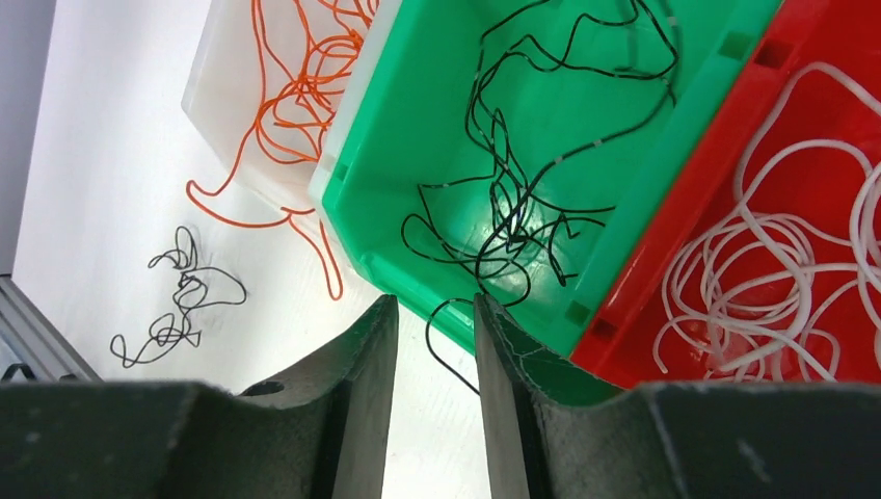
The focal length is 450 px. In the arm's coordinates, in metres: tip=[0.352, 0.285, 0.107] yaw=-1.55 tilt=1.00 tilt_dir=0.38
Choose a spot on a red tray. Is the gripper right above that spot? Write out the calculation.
Red tray: at (827, 109)
Going straight down, the gripper lands at: (519, 287)
Offset right in the image ≈ 0.120 m
Offset up in the image ≈ 0.070 m
Image right, in the arm's axes = (cos(yaw), sin(yaw)) = (cos(-1.55), sin(-1.55)) = (0.021, -1.000)
Image up, in the arm's axes = (-sin(yaw), cos(yaw)) = (1.000, 0.021)
Move = offset right × image right + offset up × image up = 0.120 × (0.021, -1.000) + 0.070 × (1.000, 0.021) = (0.073, -0.119) m
Target = tip + move = (0.352, 0.285) + (0.073, -0.119) = (0.425, 0.166) m
Distance to move = √(0.073² + (-0.119)²) = 0.140 m
Lined up (within 0.02 m)? 0.140 ≥ 0.02, so no
